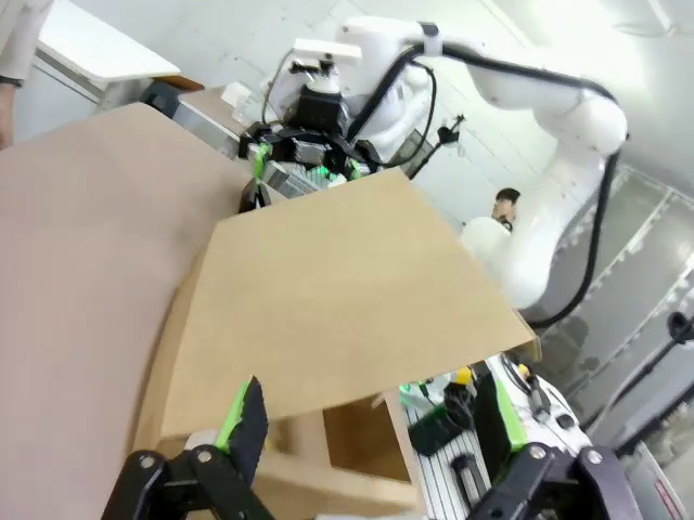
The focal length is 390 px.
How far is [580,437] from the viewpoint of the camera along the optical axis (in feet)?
3.343

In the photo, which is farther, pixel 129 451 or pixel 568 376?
pixel 568 376

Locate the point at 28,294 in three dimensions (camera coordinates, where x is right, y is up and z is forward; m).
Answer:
(-0.253, -0.022, 0.238)

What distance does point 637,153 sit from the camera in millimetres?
2718

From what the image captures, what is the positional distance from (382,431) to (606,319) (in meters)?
2.748

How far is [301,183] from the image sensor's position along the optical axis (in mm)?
1646

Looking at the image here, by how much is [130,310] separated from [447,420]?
0.585 m

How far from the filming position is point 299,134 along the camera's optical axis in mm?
416

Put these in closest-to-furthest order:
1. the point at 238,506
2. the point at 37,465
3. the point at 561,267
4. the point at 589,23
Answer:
the point at 238,506 < the point at 37,465 < the point at 589,23 < the point at 561,267

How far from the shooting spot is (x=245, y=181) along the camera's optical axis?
2.405ft

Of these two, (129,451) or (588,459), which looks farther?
(129,451)

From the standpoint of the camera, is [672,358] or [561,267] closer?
[672,358]

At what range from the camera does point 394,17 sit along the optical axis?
2542 mm

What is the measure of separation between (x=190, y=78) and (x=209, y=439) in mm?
3047

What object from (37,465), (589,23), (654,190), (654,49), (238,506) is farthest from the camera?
(654,190)

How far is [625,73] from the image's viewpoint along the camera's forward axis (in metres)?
1.916

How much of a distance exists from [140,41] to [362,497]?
2879mm

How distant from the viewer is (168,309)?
0.347 m

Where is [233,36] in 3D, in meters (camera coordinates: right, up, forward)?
(-0.831, 1.673, 2.440)

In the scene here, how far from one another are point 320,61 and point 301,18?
2.599m

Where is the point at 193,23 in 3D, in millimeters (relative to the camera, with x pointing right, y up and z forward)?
(-1129, 1778, 2336)

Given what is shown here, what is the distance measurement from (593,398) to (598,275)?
988mm

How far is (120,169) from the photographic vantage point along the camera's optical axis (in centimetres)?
45.9
